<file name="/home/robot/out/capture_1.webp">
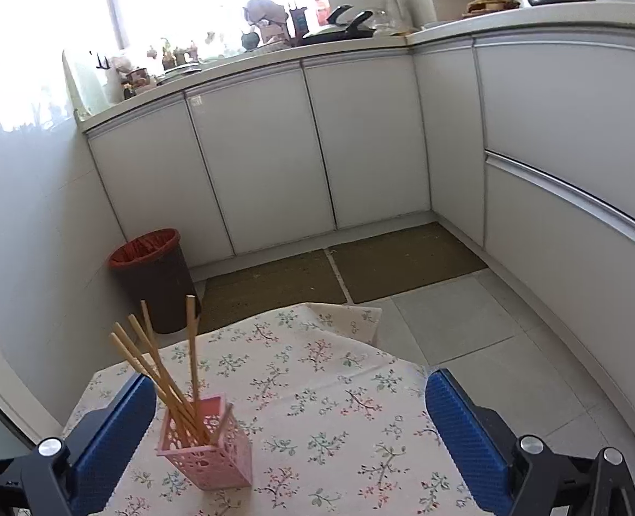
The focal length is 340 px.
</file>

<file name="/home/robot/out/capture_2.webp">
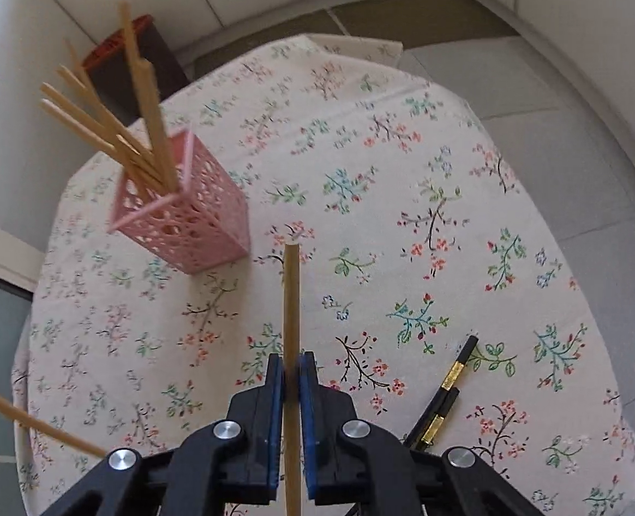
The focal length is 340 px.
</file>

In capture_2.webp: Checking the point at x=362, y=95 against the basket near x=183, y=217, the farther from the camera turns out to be the point at x=362, y=95.
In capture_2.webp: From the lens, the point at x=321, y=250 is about 27.4 cm away.
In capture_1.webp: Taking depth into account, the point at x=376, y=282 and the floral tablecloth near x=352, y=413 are 73.1 cm apart.
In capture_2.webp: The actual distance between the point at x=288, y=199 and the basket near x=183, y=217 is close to 10.7 cm.
